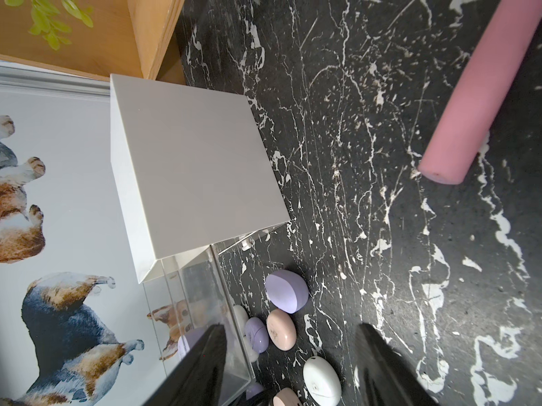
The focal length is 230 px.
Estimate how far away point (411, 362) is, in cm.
19.2
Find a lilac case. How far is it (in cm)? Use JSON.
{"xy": [285, 286], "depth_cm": 26.5}
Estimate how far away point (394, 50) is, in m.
0.163
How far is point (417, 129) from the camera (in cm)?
16.0
